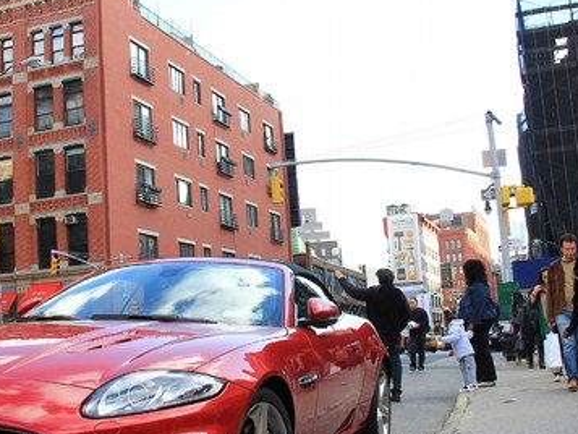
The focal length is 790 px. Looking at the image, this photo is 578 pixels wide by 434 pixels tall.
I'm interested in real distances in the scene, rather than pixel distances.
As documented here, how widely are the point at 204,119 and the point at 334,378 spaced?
4303 cm

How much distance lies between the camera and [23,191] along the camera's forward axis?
38.6 m

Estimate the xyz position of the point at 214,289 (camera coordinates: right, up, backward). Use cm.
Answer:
(-43, -41, -453)

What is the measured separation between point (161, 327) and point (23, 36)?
39358 millimetres

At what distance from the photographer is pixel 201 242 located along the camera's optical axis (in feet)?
146

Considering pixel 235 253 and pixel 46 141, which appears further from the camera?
pixel 235 253

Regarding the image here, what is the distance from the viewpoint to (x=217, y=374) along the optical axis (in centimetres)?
327

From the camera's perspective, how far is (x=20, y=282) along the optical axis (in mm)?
37591

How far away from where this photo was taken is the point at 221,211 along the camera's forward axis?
47.2m

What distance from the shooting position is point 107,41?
38.2 m

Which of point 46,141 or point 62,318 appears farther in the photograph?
point 46,141

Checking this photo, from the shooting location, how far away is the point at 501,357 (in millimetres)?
26997

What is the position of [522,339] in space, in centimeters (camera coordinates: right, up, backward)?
(511, -269, -1738)

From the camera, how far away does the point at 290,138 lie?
5960 centimetres

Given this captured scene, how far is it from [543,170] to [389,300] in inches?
1129

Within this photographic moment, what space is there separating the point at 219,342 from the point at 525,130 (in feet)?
134

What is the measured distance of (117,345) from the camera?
342cm

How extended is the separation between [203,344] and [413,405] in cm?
714

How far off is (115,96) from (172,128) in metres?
5.42

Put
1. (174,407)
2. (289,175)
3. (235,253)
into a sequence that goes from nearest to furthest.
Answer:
(174,407) < (235,253) < (289,175)

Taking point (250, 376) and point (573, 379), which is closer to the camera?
point (250, 376)

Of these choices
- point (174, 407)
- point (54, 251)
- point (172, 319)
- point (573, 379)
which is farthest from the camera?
point (54, 251)

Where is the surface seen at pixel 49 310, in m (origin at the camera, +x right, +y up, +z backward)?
(-1.39, -0.54, -4.56)
